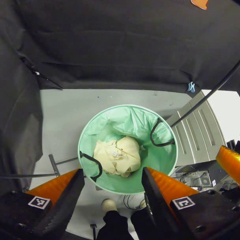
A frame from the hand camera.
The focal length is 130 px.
At what distance from the camera does the round green laundry hamper at (93, 130) appear, in cm?
53.8
Kindly provide the distance between pixel (141, 39) and the grey ribbed cabinet at (196, 130). In cm, please.
70.2
Find the depth of the grey ribbed cabinet at (196, 130). In cm, please.
61.5
How much more depth does pixel (157, 101) have than pixel (185, 67), in cm?
32.9
Could you estimate how far pixel (24, 65) is from the camera, in cm?
62.9
What depth would a depth sensor at the camera report for pixel (106, 75), in cm?
99.4
Pixel (61, 113) farther than pixel (141, 39) by, in cm?
38.9
